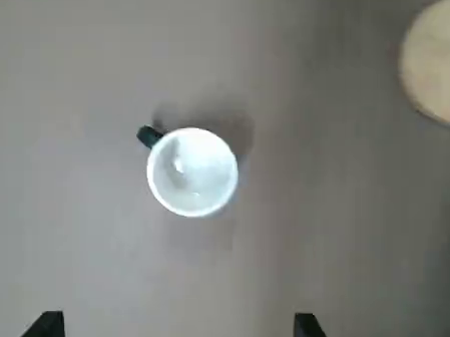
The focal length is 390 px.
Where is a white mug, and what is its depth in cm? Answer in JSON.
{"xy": [192, 166], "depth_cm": 49.7}
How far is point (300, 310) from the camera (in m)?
0.531
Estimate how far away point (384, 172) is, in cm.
49.8
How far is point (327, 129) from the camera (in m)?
0.490
